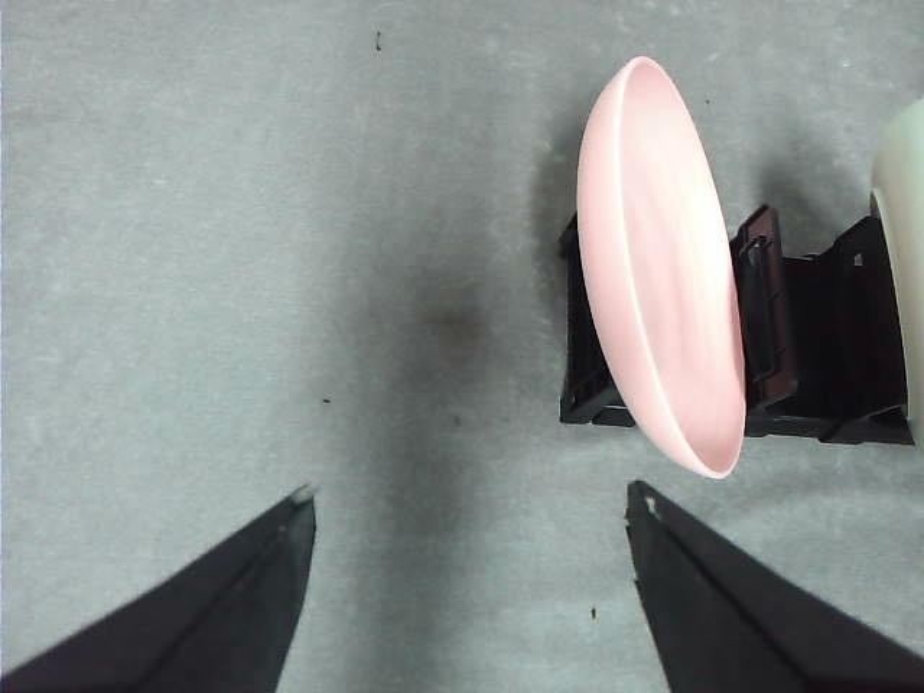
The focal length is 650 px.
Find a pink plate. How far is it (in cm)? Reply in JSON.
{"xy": [656, 260], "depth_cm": 37.3}
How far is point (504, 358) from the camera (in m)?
0.39
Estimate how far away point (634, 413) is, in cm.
26.5
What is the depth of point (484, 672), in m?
0.33
